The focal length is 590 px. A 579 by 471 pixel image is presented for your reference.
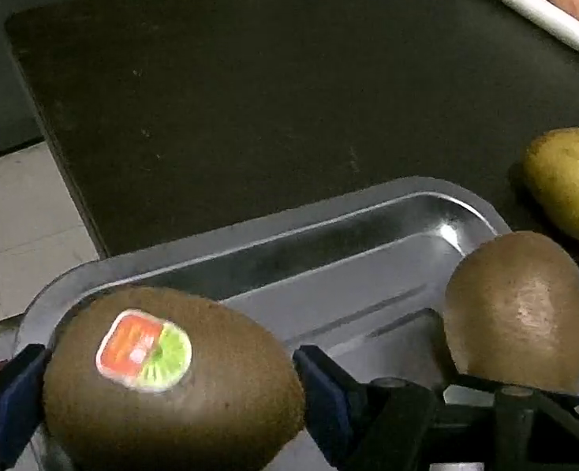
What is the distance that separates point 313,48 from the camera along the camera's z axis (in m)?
0.323

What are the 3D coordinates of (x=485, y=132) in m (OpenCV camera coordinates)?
(0.113, -0.056, 0.316)

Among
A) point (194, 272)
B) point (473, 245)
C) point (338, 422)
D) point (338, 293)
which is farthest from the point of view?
point (473, 245)

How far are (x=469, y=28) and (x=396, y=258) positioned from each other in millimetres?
242

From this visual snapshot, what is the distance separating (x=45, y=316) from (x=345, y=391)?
97 millimetres

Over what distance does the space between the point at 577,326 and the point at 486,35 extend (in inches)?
11.14

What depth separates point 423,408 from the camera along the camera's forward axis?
10.6cm

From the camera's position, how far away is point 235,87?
283 millimetres

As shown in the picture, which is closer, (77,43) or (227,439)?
(227,439)

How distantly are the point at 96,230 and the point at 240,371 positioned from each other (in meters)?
0.101

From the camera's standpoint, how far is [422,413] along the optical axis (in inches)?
4.09

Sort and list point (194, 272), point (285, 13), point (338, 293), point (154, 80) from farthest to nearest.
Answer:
point (285, 13) → point (154, 80) → point (338, 293) → point (194, 272)

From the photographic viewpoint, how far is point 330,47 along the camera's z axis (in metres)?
0.328

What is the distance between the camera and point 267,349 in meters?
0.148

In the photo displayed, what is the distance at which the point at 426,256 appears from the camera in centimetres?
24.3

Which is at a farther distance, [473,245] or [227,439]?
[473,245]

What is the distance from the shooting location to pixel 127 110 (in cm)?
25.4

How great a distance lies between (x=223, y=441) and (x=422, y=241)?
0.144 metres

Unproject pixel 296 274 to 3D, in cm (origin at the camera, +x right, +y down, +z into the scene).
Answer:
(0.3, 1.5, 22.0)

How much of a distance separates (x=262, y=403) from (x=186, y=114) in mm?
163

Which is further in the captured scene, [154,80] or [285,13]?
[285,13]

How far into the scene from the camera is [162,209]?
22.5cm

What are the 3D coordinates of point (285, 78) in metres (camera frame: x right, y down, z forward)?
(-0.001, -0.082, 0.299)
